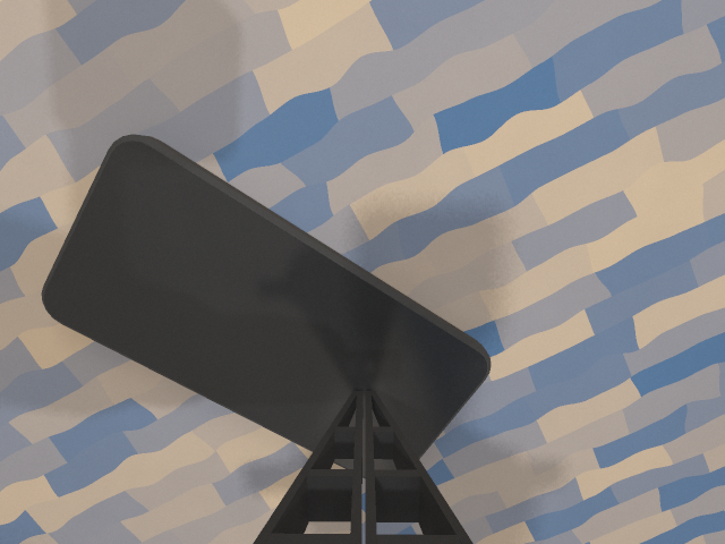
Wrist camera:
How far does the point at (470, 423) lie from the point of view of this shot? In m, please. 0.160 meters
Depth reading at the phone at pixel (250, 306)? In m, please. 0.133 meters
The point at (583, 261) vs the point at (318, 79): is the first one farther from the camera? yes
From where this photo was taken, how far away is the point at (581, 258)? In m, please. 0.142 meters
